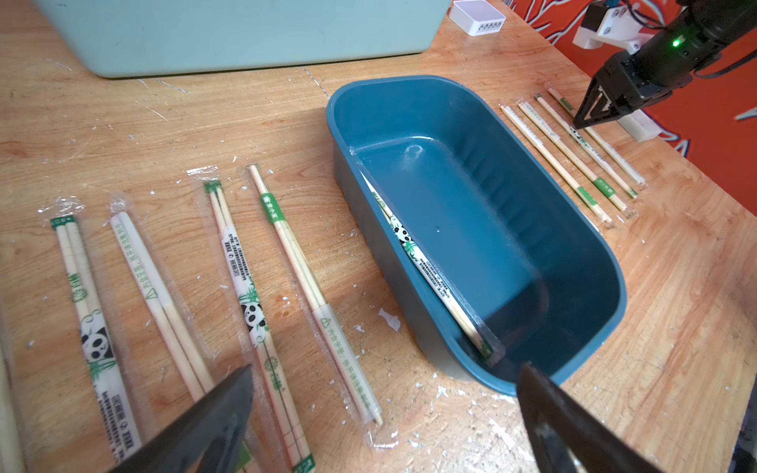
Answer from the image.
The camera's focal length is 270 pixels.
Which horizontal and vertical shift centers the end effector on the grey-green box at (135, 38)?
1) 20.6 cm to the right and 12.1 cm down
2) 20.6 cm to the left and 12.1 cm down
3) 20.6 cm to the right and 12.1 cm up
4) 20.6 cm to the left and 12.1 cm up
4
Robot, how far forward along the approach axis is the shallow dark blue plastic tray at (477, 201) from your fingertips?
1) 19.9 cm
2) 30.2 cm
1
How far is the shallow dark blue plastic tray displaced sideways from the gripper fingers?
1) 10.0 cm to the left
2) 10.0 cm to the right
2
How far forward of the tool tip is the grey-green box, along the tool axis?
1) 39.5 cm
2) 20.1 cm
2
